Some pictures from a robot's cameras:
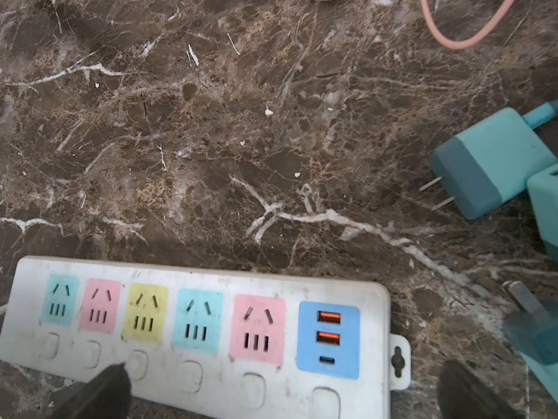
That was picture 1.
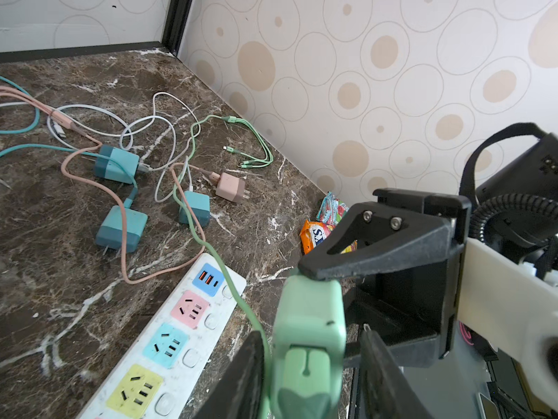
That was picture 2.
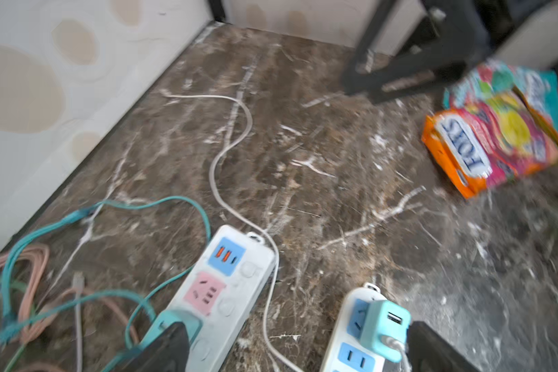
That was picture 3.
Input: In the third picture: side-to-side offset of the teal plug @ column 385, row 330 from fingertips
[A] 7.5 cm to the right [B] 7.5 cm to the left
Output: [A]
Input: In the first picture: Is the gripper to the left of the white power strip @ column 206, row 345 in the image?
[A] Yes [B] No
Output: [B]
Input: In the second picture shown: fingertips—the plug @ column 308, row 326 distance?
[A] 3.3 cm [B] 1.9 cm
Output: [B]
